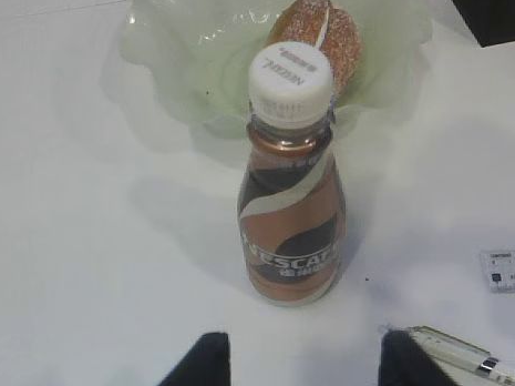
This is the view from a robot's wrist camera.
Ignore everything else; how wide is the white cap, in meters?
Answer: 0.031
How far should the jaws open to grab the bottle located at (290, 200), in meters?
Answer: 0.043
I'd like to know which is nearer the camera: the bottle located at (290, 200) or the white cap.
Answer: white cap
